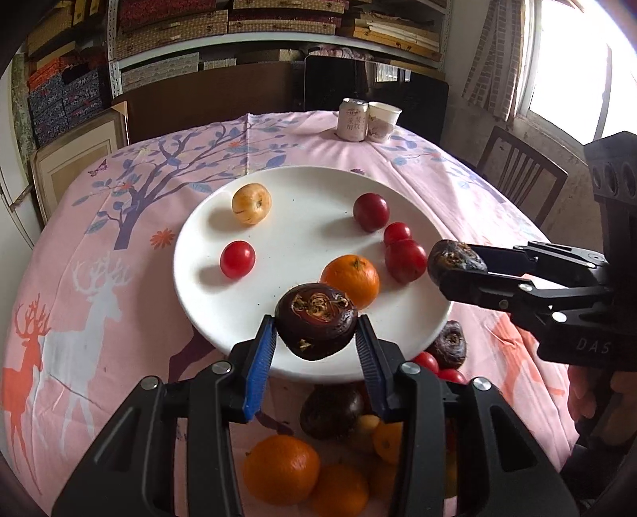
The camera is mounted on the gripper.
Can the hand, opened 9 centimeters, get around the yellow fruit?
Answer: Yes.
What's the as-the-crow-flies distance from the chair near (518, 175) to the drink can near (352, 119)?
Answer: My estimate is 71.7 centimeters.
distance from camera to the yellow fruit?
Answer: The camera is 23.3 centimeters from the yellow fruit.
depth check: the drink can vs the white plate, which is farther
Answer: The drink can is the more distant one.
